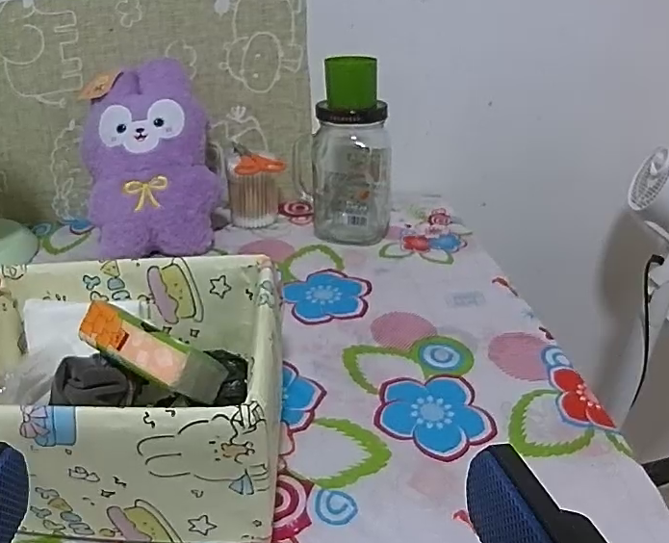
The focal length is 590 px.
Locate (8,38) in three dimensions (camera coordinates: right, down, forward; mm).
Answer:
(-376, -282, 586)

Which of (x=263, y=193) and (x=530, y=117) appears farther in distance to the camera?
(x=530, y=117)

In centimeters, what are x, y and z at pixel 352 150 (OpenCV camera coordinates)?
(2.0, -11.9, 58.0)

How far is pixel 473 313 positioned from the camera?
0.501 metres

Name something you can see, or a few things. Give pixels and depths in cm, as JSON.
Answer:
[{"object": "orange-green sponge pack", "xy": [150, 355], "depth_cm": 29.3}, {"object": "purple plush toy", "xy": [150, 172], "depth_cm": 57.0}, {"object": "cotton-swab tub", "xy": [256, 192], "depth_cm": 64.4}, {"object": "pale yellow cartoon-print fabric box", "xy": [145, 476], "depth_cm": 25.2}]

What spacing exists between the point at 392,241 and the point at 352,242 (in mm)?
43

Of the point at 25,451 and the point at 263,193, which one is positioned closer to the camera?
the point at 25,451

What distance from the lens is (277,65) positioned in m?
0.663

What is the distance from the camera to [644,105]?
2.474 feet

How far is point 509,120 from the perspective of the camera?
0.737m

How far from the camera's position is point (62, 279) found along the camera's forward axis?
14.42 inches

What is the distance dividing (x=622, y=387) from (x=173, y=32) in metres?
0.937

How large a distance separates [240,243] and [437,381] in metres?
0.291

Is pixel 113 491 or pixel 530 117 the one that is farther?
pixel 530 117

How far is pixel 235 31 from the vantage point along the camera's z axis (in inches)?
25.04

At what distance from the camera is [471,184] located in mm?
767

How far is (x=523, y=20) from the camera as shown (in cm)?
67.9

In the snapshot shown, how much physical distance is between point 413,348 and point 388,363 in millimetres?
31
